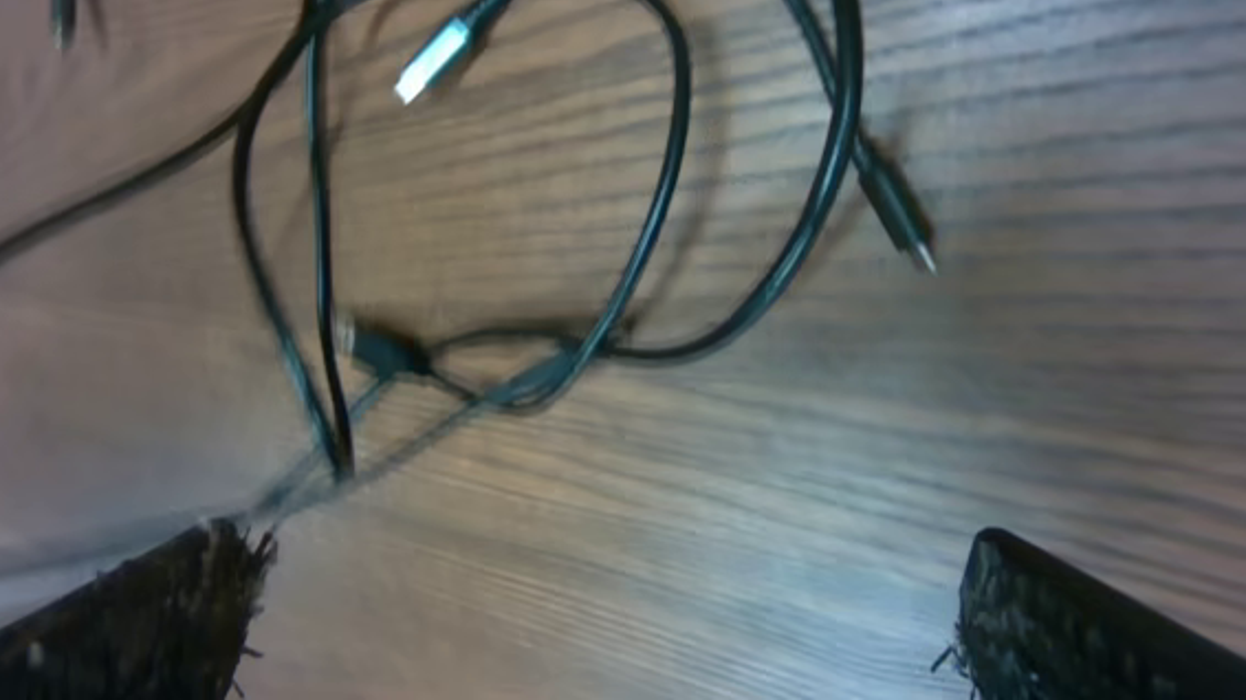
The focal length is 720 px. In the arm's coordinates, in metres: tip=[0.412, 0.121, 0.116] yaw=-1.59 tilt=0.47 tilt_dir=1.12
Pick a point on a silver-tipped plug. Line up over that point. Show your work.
Silver-tipped plug: pixel (445, 49)
Spot straight below the gripper: (800, 330)
Offset right in the picture ≈ -0.117 m
Offset up in the picture ≈ 0.080 m
Picture right, in the arm's axes = (cos(yaw), sin(yaw)) = (cos(-1.59), sin(-1.59)) = (-0.019, -1.000)
Picture up, in the arm's axes = (-sin(yaw), cos(yaw)) = (1.000, -0.019)
Move = offset right × picture right + offset up × picture up = -0.117 × (-0.019, -1.000) + 0.080 × (1.000, -0.019) = (0.082, 0.115) m
New position = tip + move = (0.412, 0.121) + (0.082, 0.115) = (0.494, 0.236) m
Length of the move = √(0.082² + 0.115²) = 0.141 m
Already lined up (within 0.02 m)? 0.141 ≥ 0.02, so no
